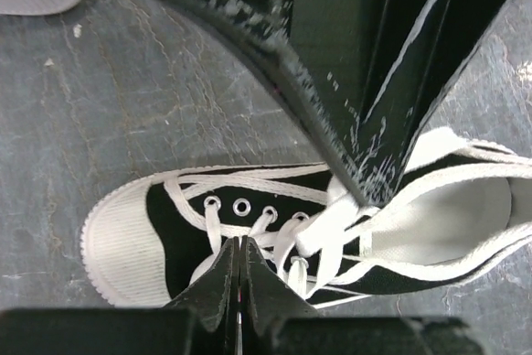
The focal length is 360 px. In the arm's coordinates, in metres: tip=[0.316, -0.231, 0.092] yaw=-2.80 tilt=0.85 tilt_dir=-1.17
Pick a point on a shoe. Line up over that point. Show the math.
Shoe: at (457, 216)
Spot straight below the gripper: (244, 237)
Gap right in the picture ~ 0.114 m
Gap up in the picture ~ 0.008 m
Picture right, in the arm's axes = (cos(yaw), sin(yaw)) = (cos(-2.80), sin(-2.80)) = (-0.942, -0.335)
Picture up, in the arm's axes = (-sin(yaw), cos(yaw)) = (0.335, -0.942)
Move = gap right * picture right + gap up * picture up = 0.114 * (-0.942, -0.335) + 0.008 * (0.335, -0.942) = (-0.105, -0.046) m
New position = tip + move = (0.316, -0.231) + (-0.105, -0.046) = (0.211, -0.277) m
Length of the move = sqrt((-0.105)**2 + (-0.046)**2) = 0.115 m
Lined up before moving (within 0.02 m)? 0.115 >= 0.02, so no
